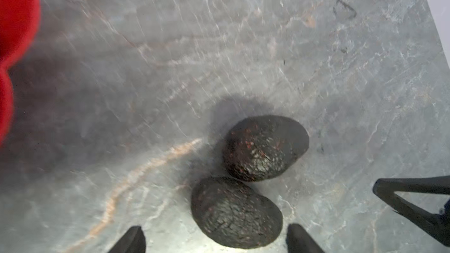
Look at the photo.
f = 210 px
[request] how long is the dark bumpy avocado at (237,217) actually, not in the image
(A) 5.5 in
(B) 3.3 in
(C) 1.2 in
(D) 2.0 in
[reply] B
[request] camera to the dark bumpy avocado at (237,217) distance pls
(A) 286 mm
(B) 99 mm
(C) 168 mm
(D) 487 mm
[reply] C
